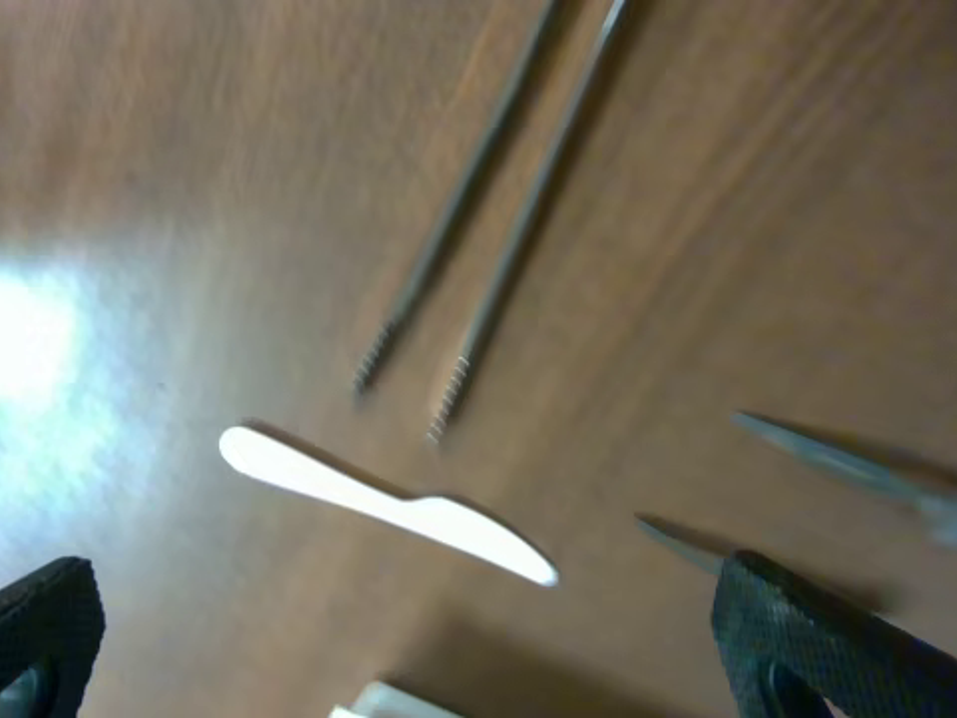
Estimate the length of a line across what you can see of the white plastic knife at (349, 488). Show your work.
True size ~ 17.2 cm
Edges: (220, 440), (547, 561)
Size in pixels = sqrt((547 - 220)**2 + (561 - 440)**2) = 349 px
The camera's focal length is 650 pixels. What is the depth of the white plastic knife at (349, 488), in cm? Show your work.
Depth = focal length * true size / size in pixels = 650 * 17.2 / 349 = 32.0 cm
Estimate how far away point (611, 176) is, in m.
0.251
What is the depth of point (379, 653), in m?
0.356
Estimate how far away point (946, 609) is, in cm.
30.8
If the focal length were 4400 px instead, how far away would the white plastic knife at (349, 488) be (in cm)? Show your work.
Depth = focal length * true size / size in pixels = 4400 * 17.2 / 349 = 216.8 cm
